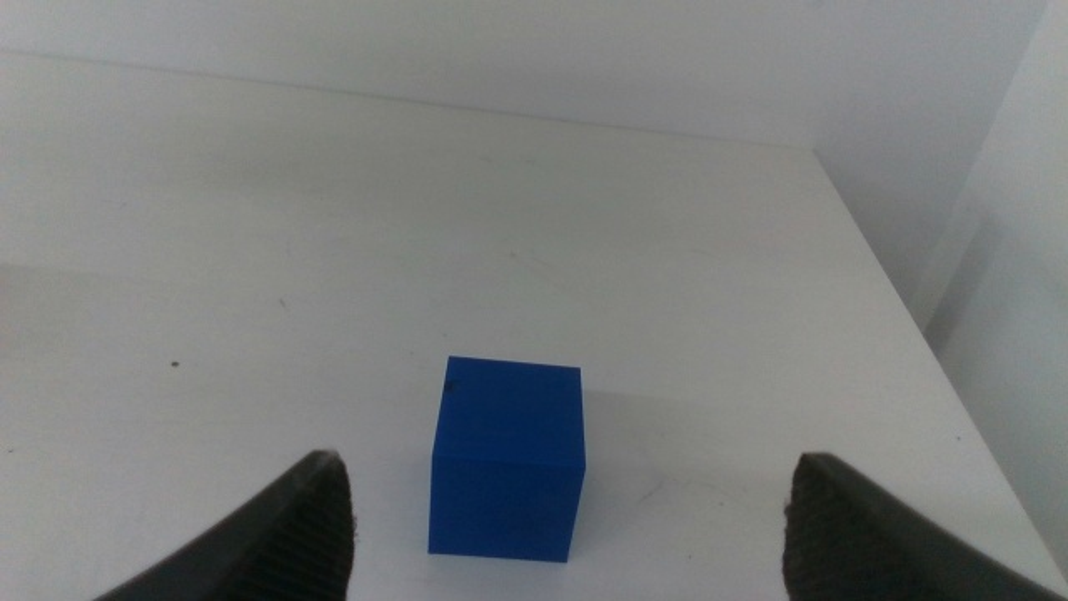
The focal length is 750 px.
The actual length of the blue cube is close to 6.9 cm.
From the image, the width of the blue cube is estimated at 4.8 cm.
